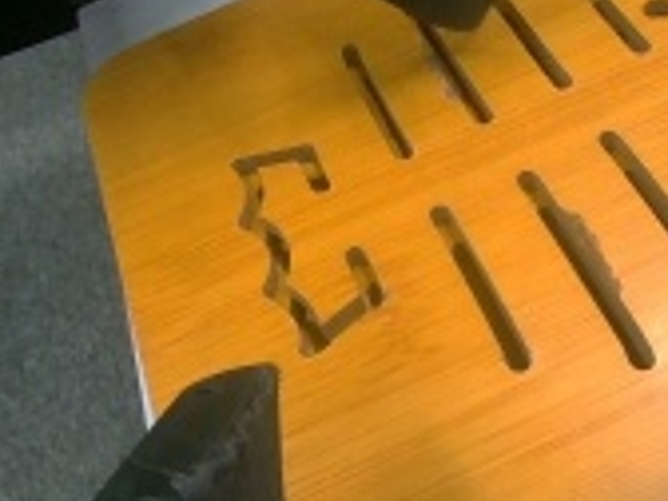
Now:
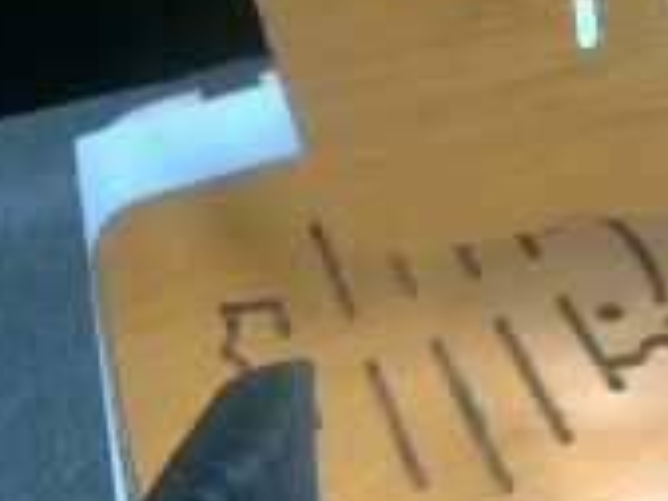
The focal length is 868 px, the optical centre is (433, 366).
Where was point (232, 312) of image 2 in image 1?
[251, 168]
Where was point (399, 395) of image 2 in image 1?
[479, 249]
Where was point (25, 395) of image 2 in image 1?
[107, 321]
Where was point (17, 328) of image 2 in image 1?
[91, 254]
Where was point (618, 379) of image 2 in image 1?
out of view
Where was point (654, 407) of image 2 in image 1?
out of view
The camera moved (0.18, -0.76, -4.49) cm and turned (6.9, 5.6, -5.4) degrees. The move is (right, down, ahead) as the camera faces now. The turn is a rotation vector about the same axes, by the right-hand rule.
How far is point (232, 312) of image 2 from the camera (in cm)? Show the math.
Match in image 1: (251, 168)
Lens distortion: small
Without the rotation = (251, 168) rotated by (-6.9, -5.6, 5.4) degrees = (180, 252)
Shift in y = 252 − 312 = -60 px
Pixels from centre = 252 − 366 = -114 px
Depth = (focal length × move down − pixels from centre × move ahead) ÷ shift = (868 × (-0.76) − (-114) × (-4.49)) ÷ (-60) = (-659.68 − 511.86) ÷ (-60) = -1171.54 ÷ (-60) = 19.5 cm
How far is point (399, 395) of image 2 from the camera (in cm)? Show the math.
Match in image 1: (479, 249)
Lens distortion: small
Without the rotation = (479, 249) rotated by (-6.9, -5.6, 5.4) degrees = (400, 355)
Shift in y = 355 − 395 = -40 px
Pixels from centre = 355 − 366 = -11 px
Depth = (focal length × move down − pixels from centre × move ahead) ÷ shift = (868 × (-0.76) − (-11) × (-4.49)) ÷ (-40) = (-659.68 − 49.39) ÷ (-40) = -709.07 ÷ (-40) = 17.7 cm
